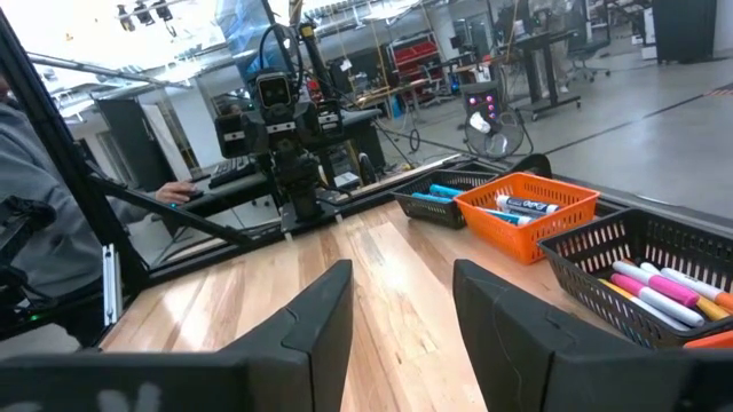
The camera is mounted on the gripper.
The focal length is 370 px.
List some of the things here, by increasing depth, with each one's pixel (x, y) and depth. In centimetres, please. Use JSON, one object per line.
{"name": "yellow marker", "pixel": [712, 310], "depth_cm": 27.4}
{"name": "pink marker", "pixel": [663, 285], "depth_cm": 29.7}
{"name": "pink marker", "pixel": [647, 295], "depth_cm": 29.8}
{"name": "black plastic basket", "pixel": [581, 256], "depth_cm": 36.5}
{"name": "orange plastic basket", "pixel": [577, 203], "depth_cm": 40.4}
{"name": "black plastic basket", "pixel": [449, 214], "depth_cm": 55.8}
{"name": "blue marker", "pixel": [439, 190], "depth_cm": 65.1}
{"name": "black fan", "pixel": [493, 139], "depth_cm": 359.0}
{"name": "office chair", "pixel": [438, 88], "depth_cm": 425.9}
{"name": "office chair", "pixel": [580, 50], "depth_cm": 430.9}

